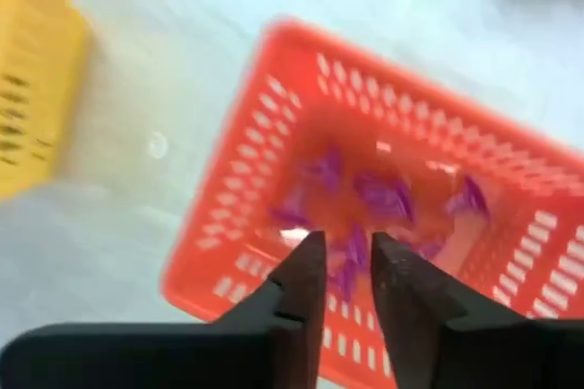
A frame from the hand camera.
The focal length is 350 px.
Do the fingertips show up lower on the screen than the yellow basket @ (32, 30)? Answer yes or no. Yes
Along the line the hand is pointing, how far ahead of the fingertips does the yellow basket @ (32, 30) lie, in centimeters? 7.2
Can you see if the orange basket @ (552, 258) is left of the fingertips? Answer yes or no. No
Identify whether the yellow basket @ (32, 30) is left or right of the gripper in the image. left
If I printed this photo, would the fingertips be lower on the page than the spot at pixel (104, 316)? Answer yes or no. No
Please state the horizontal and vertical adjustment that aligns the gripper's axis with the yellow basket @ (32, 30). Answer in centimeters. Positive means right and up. [-13.8, 6.9]
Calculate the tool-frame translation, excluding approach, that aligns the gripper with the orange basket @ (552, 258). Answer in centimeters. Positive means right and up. [9.0, -2.5]
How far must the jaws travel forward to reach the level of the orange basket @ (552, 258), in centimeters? 3.7
